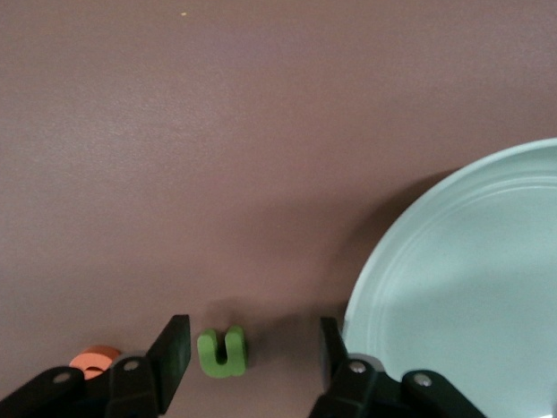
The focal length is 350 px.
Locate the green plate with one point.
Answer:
(474, 287)

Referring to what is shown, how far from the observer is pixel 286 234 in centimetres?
17.6

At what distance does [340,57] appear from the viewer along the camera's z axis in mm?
166

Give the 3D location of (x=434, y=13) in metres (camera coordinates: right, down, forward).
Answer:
(0.074, -0.093, 0.163)

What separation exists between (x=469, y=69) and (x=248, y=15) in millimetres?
109

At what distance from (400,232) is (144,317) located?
0.137m

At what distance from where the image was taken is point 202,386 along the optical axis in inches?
7.33

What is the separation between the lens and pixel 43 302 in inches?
7.27

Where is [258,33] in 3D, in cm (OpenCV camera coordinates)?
(-1.0, -8.5, 16.7)

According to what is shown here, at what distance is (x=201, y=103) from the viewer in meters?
0.171

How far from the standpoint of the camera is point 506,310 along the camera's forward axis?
0.554 ft

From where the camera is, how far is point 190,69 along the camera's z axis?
17.0 cm

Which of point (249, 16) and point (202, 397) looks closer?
point (249, 16)

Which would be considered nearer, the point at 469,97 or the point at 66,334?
the point at 469,97

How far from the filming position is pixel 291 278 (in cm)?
17.8

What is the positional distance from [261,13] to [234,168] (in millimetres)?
76

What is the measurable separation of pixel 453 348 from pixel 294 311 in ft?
0.267
